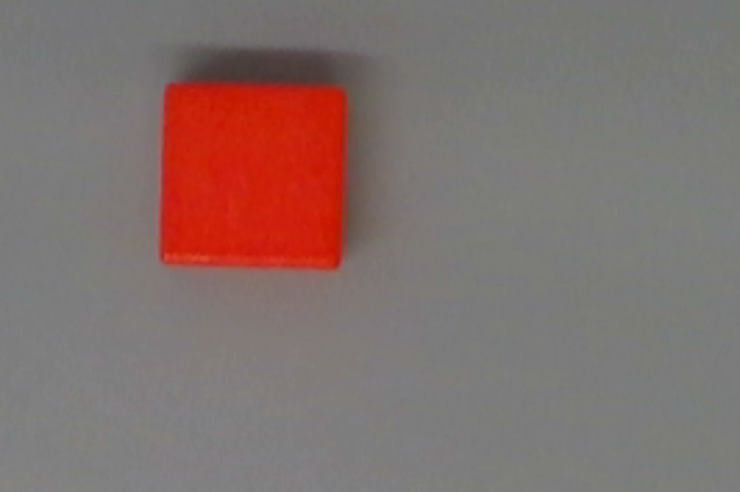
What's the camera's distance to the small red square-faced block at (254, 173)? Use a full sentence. From the lens, the small red square-faced block at (254, 173) is about 41.3 centimetres away.
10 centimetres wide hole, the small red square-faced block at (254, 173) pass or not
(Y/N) Y
